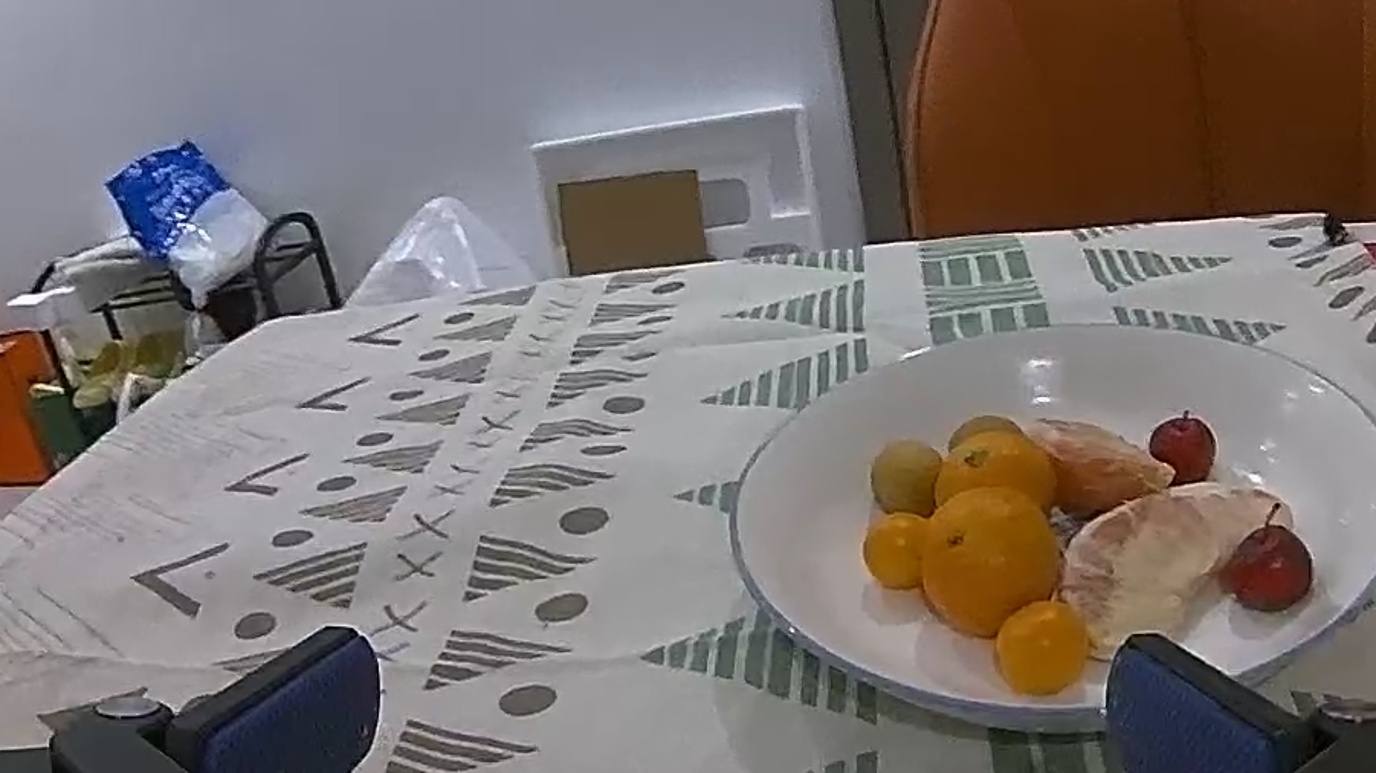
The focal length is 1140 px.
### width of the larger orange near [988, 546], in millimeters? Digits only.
40

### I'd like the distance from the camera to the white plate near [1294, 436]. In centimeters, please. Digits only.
34.6

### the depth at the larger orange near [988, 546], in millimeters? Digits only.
309

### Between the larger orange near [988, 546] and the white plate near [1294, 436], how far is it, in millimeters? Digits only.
124

